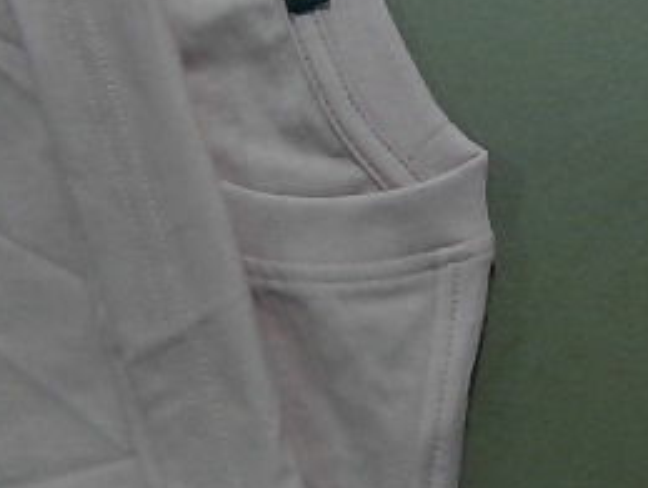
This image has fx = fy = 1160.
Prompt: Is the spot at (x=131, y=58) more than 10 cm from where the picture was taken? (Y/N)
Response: Y

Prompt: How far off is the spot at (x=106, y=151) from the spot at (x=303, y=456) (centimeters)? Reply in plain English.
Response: I get 8.9 cm.

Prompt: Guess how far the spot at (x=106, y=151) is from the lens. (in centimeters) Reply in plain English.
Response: It's about 29.3 cm away.

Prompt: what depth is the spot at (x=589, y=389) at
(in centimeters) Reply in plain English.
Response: Depth: 26.9 cm.

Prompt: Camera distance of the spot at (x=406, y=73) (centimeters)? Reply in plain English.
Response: The depth is 27.9 cm.

